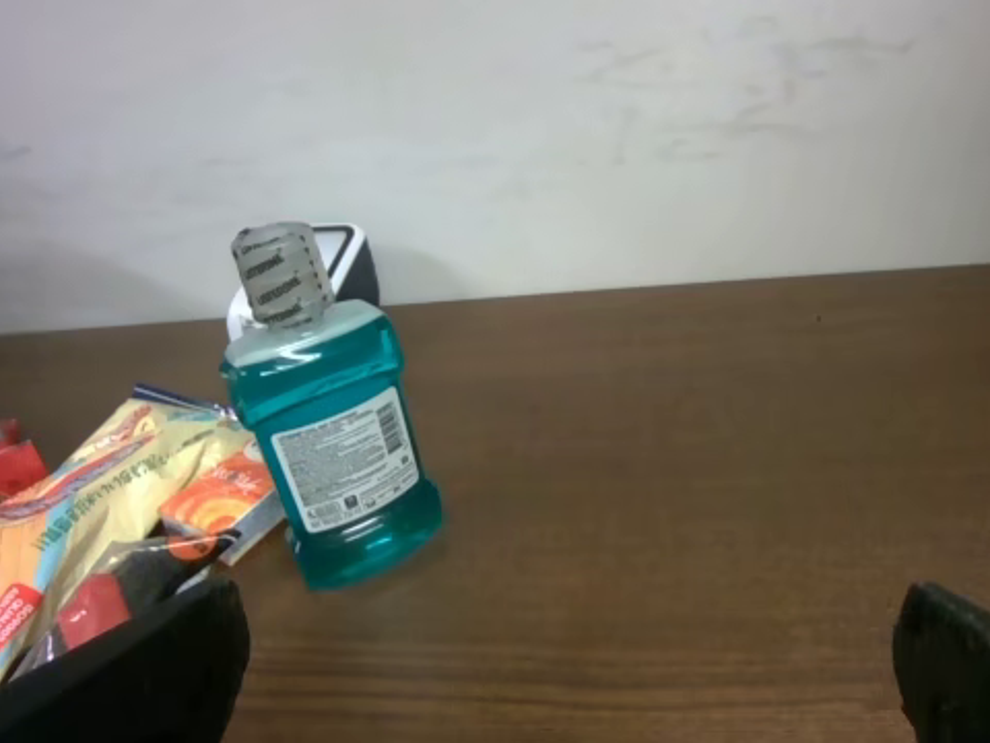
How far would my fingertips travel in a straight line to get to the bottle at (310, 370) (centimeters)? 21.6 cm
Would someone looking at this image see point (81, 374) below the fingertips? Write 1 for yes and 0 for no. 0
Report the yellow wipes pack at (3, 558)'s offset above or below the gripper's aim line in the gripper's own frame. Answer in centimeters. 13.6 cm down
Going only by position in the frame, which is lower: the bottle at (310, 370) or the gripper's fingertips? the gripper's fingertips
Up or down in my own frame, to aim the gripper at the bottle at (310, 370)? down
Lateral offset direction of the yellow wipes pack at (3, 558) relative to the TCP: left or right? left
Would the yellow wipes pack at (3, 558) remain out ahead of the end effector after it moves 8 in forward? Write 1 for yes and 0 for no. 0
